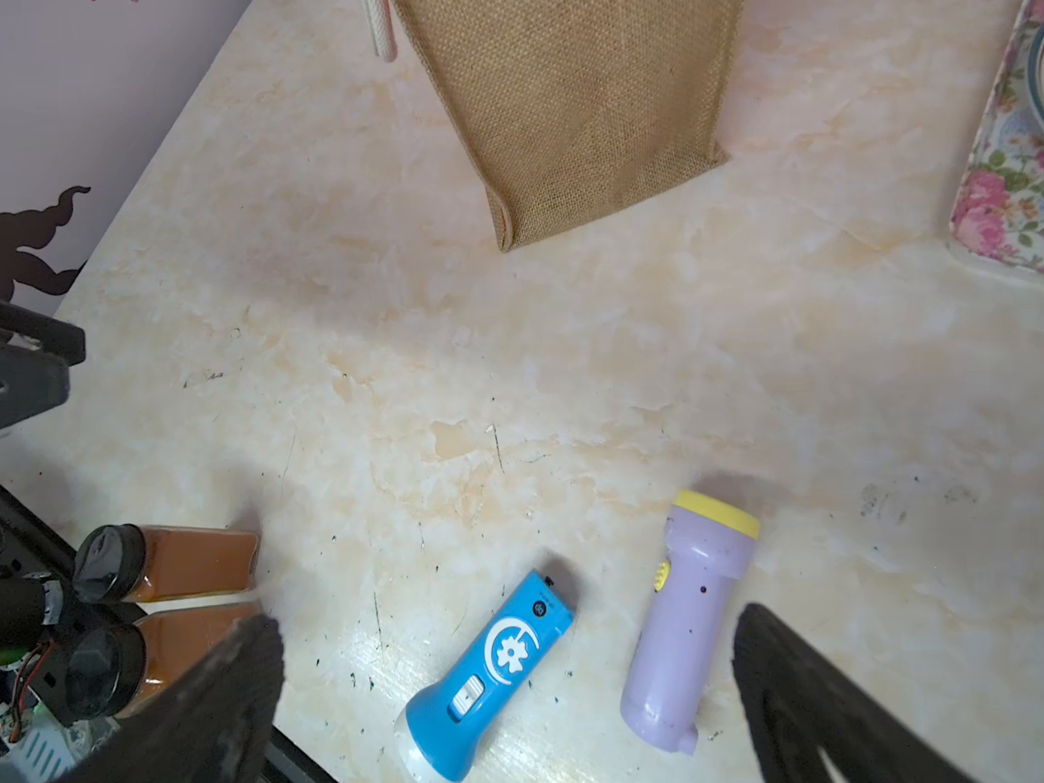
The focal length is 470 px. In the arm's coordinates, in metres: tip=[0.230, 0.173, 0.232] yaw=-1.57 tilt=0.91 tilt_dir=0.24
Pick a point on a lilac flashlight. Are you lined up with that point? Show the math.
Lilac flashlight: at (711, 532)
Spot straight below the gripper: (613, 608)
Offset right in the picture ≈ 0.059 m
Offset up in the picture ≈ 0.036 m
Picture right, in the arm's axes = (cos(yaw), sin(yaw)) = (cos(-1.57), sin(-1.57)) = (0.001, -1.000)
Picture up, in the arm's axes = (-sin(yaw), cos(yaw)) = (1.000, 0.001)
Move = offset right · picture right + offset up · picture up = 0.059 · (0.001, -1.000) + 0.036 · (1.000, 0.001) = (0.036, -0.059) m
Target = tip + move = (0.230, 0.173) + (0.036, -0.059) = (0.266, 0.114) m
Distance to move = √(0.036² + (-0.059)²) = 0.069 m
Lined up (within 0.02 m)? 0.069 ≥ 0.02, so no
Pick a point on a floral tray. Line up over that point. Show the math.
Floral tray: at (1038, 220)
Spot straight below the gripper: (613, 608)
Offset right in the picture ≈ 0.276 m
Offset up in the picture ≈ 0.206 m
Picture right, in the arm's axes = (cos(yaw), sin(yaw)) = (cos(-1.57), sin(-1.57)) = (0.001, -1.000)
Picture up, in the arm's axes = (-sin(yaw), cos(yaw)) = (1.000, 0.001)
Move = offset right · picture right + offset up · picture up = 0.276 · (0.001, -1.000) + 0.206 · (1.000, 0.001) = (0.206, -0.276) m
Target = tip + move = (0.230, 0.173) + (0.206, -0.276) = (0.436, -0.103) m
Distance to move = √(0.206² + (-0.276)²) = 0.344 m
Lined up to begin with (within 0.02 m)? 0.344 ≥ 0.02, so no
